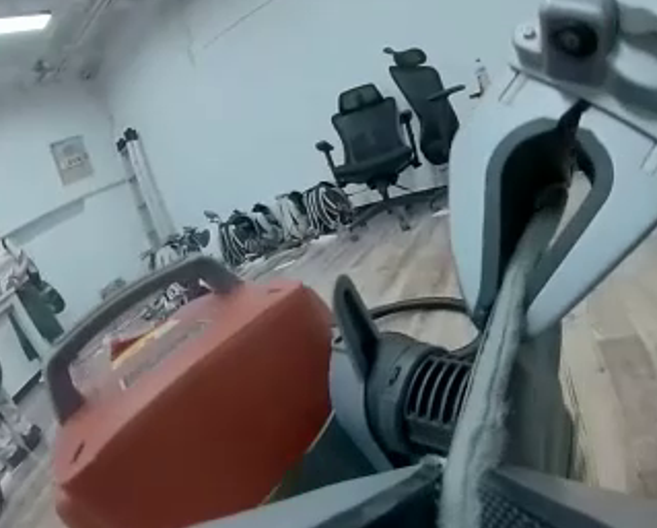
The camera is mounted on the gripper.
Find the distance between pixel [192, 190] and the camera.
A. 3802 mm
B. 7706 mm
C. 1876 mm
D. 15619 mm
A
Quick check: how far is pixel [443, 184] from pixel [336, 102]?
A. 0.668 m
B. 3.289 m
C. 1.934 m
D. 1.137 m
D
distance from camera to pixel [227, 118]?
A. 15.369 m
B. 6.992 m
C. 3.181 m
C
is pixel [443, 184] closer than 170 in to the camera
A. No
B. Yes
B
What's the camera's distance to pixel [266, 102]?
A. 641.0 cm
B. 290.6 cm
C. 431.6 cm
B
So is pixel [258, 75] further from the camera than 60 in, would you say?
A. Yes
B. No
A
